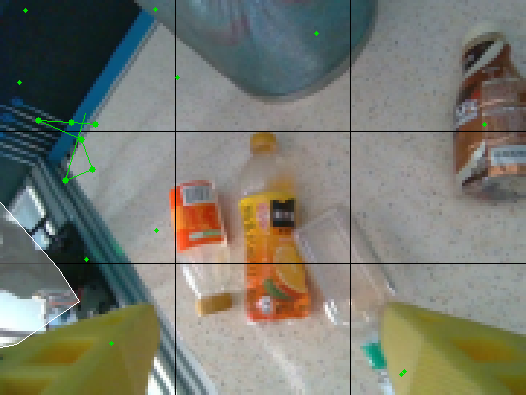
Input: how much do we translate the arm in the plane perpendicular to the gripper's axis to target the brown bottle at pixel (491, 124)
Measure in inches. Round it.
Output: 7 inches right / 1 inch up
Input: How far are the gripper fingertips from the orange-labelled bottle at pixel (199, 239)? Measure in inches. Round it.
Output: approx. 11 inches
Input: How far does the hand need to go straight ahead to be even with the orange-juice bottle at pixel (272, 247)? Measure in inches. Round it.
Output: approx. 7 inches
